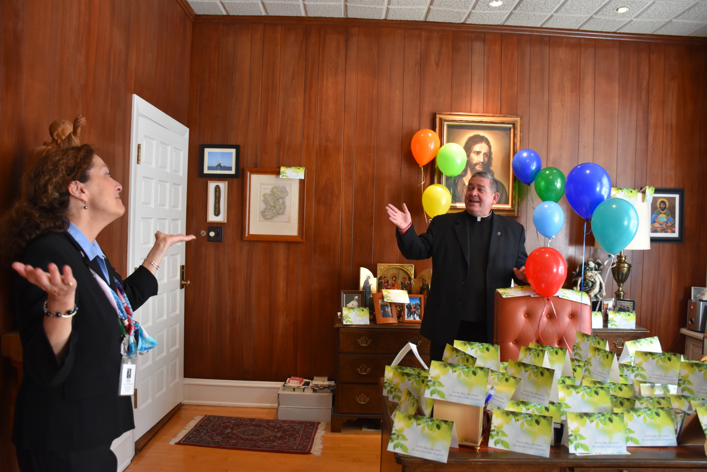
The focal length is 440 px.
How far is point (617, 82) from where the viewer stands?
3840mm

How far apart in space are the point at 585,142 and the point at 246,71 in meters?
2.95

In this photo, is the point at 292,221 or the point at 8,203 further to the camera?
the point at 292,221

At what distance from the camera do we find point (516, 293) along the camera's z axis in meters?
2.07

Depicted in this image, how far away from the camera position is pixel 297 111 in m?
3.74

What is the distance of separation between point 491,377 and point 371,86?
9.48 ft

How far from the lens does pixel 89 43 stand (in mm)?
2264

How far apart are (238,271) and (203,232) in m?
0.44

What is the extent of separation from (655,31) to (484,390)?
13.1ft

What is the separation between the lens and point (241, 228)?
12.3 ft

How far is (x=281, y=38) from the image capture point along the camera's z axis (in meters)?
3.72

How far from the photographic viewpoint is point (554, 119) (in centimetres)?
381

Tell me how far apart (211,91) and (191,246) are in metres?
1.32

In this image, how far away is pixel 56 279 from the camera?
3.51 feet

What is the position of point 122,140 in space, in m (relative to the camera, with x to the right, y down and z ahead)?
(-1.39, -0.57, 2.66)

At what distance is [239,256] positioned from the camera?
148 inches

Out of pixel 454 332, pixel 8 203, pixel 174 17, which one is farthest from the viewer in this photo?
pixel 174 17

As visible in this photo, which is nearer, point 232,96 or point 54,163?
point 54,163

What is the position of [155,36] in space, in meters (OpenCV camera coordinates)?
(-1.36, -1.37, 3.06)

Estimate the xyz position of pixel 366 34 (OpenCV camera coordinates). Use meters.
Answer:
(0.11, -1.69, 3.74)

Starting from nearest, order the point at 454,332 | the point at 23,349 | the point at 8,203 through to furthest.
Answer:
the point at 23,349, the point at 8,203, the point at 454,332

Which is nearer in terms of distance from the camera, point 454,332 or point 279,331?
point 454,332

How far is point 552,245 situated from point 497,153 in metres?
0.91
